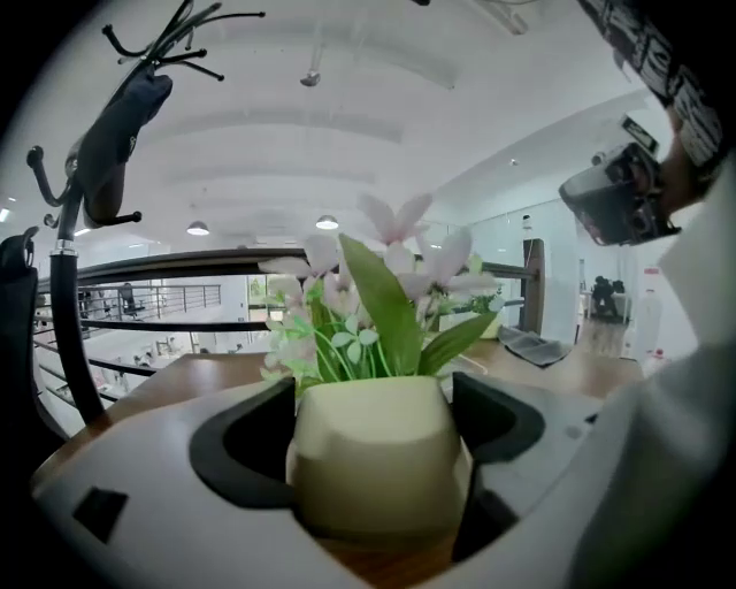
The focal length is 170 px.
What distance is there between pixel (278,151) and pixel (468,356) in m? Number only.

4.2

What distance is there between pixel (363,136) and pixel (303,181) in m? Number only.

1.9

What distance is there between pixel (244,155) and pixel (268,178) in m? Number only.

0.8

